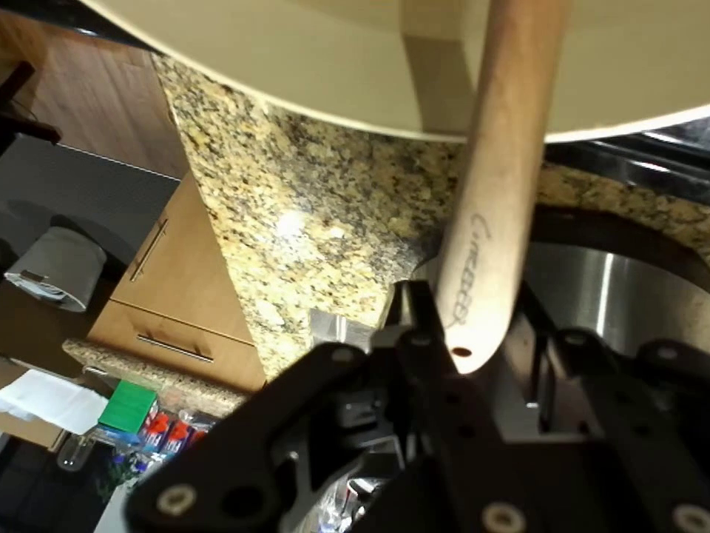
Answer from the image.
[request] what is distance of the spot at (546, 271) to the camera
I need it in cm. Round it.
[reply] 31
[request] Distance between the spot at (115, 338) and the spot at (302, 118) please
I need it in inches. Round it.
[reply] 48
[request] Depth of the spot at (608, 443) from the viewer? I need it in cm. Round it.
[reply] 9
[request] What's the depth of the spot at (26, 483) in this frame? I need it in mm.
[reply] 4724
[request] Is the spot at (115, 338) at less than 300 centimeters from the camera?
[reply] Yes.
